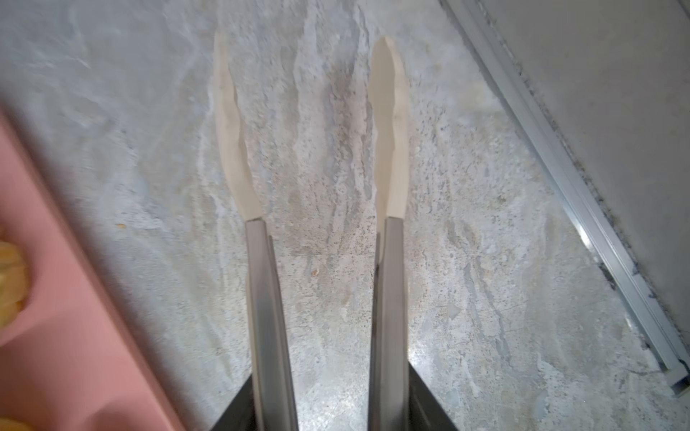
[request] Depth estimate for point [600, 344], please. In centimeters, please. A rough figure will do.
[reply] Close to 17 centimeters.
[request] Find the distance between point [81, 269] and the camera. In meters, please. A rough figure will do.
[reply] Looks like 0.17 meters.
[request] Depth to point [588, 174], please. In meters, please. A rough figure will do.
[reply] It's 0.18 meters away.
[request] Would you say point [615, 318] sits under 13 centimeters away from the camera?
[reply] No.
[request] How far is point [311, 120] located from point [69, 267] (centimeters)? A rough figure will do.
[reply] That's roughly 19 centimeters.
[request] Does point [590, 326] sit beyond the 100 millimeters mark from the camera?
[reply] Yes.
